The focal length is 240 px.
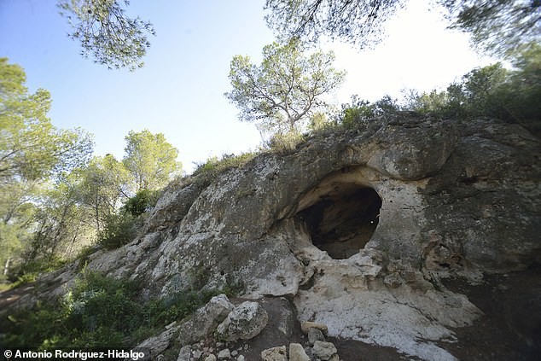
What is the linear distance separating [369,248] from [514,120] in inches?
189

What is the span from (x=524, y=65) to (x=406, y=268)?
463 centimetres

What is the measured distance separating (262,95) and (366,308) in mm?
13712

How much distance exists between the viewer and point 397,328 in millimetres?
4203

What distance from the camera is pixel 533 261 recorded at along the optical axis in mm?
4309

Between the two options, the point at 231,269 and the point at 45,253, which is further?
the point at 45,253

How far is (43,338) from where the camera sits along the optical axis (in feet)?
12.9

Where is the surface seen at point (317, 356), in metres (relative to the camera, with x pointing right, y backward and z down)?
(0.71, -3.60, 2.67)

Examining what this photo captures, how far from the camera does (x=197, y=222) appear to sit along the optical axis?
7176 mm

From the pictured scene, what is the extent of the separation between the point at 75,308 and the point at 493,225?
27.4ft

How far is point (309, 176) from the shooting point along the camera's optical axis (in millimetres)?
6723

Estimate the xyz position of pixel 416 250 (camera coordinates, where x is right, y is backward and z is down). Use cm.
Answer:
(314, -508, 150)

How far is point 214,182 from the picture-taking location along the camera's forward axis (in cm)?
789

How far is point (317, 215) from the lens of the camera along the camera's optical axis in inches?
328

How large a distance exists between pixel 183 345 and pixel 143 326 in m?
1.55

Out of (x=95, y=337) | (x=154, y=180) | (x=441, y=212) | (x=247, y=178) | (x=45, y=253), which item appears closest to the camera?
(x=95, y=337)

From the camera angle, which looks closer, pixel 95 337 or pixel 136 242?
pixel 95 337

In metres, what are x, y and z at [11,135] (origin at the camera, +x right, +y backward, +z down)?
(-3.88, -3.55, -0.68)

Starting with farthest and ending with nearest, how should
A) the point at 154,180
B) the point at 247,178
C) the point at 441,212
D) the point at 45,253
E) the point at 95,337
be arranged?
the point at 154,180, the point at 45,253, the point at 247,178, the point at 441,212, the point at 95,337

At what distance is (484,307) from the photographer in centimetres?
421

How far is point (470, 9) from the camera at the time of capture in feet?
15.6

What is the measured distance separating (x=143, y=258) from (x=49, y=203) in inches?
451
